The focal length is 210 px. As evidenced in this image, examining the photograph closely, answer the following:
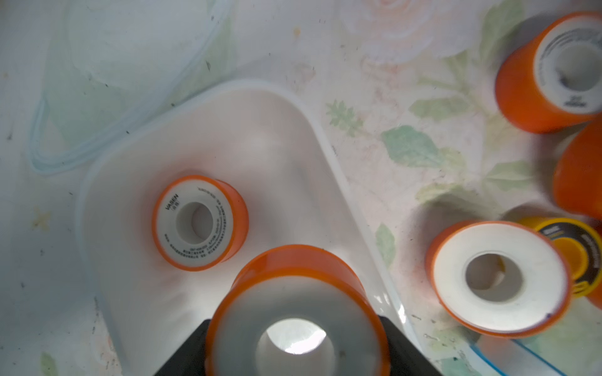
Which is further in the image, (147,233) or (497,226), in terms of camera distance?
(147,233)

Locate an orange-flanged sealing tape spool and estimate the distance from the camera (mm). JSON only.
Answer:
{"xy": [295, 302], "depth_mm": 67}

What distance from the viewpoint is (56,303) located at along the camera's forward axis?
20.3 centimetres

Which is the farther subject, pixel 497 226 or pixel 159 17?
pixel 159 17

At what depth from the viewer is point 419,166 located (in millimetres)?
175

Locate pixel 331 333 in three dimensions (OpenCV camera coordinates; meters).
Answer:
(0.012, 0.040, 0.067)

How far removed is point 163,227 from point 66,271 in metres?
0.13

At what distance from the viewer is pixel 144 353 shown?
0.436 ft

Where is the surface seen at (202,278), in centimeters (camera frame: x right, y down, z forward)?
(-8.1, 6.4, 18.4)

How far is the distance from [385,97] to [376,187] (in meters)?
0.07

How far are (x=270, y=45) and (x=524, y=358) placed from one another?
0.28 m

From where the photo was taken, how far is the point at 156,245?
0.16 meters

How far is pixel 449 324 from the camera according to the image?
0.560 ft

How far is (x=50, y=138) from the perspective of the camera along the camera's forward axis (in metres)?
0.20

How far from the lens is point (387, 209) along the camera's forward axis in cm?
17.6

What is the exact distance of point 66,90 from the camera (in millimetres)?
204

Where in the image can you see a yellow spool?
(573,257)

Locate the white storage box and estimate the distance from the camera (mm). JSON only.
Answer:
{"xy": [321, 140], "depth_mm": 116}

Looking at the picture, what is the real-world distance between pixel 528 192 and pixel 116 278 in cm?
30.7
